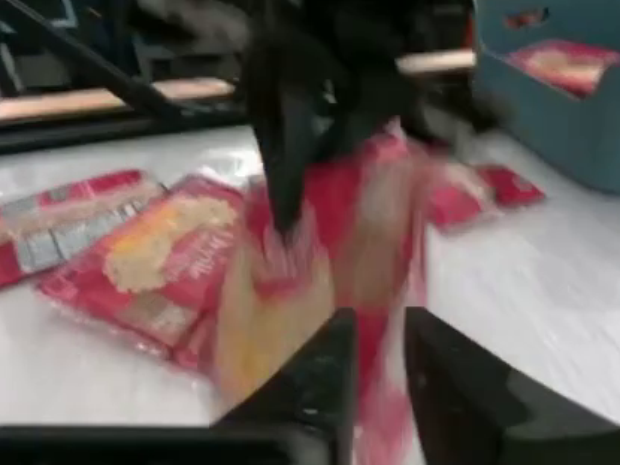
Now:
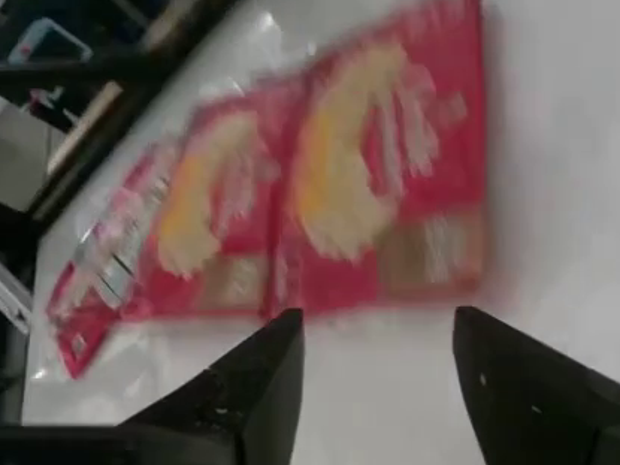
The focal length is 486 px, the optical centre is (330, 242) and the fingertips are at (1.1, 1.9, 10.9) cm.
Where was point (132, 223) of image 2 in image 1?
[83, 217]
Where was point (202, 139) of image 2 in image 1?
[186, 201]
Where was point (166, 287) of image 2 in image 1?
[98, 287]
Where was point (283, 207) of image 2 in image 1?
[226, 289]
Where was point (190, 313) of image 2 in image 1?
[111, 319]
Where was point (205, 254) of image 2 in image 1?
[146, 284]
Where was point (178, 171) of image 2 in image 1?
[154, 210]
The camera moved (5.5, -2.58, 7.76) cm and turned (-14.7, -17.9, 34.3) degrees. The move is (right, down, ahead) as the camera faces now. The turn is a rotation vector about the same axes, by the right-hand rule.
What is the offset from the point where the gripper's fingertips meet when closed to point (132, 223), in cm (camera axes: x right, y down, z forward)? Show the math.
Match in image 1: (83, 217)
Lens distortion: small
With the camera's turn undone = (83, 217) rotated by (14.7, 17.9, -34.3) degrees = (235, 195)
Disparity in x = 235 - 132 = 103 px
Pixels from centre = 235 - 330 = -95 px
Depth = (focal length * move right - pixels from centre * move ahead) / disparity = (486 * 5.5 - (-95) * 7.76) / 103 = (2673 - (-737.2)) / 103 = 3410.2 / 103 = 33.1 cm
Right of the camera = (x - centre x) * depth / focal length = (132 - 330) * 33.1 / 486 = -13.5 cm
Down from the camera = (y - centre y) * depth / focal length = (223 - 242) * 33.1 / 486 = -1.3 cm
Offset = (right, down, depth) - fingertips = (-13.5, -1.3, 33.1) - (1.1, 1.9, 10.9) = (-14.6, -3.2, 22.2) cm
Between the fingers? no
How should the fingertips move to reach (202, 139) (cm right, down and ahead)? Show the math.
Match in image 1: (186, 201)
Lens distortion: small
With the camera's turn undone = (186, 201) rotated by (14.7, 17.9, -34.3) degrees = (297, 127)
Disparity in x = 297 - 202 = 95 px
Pixels from centre = 297 - 330 = -33 px
Depth = (focal length * move right - pixels from centre * move ahead) / disparity = (486 * 5.5 - (-33) * 7.76) / 95 = (2673 - (-256.08)) / 95 = 2929.08 / 95 = 30.8 cm
Right of the camera = (x - centre x) * depth / focal length = (202 - 330) * 30.8 / 486 = -8.1 cm
Down from the camera = (y - centre y) * depth / focal length = (139 - 242) * 30.8 / 486 = -6.5 cm
Offset = (right, down, depth) - fingertips = (-8.1, -6.5, 30.8) - (1.1, 1.9, 10.9) = (-9.2, -8.4, 19.9) cm
Between the fingers? no
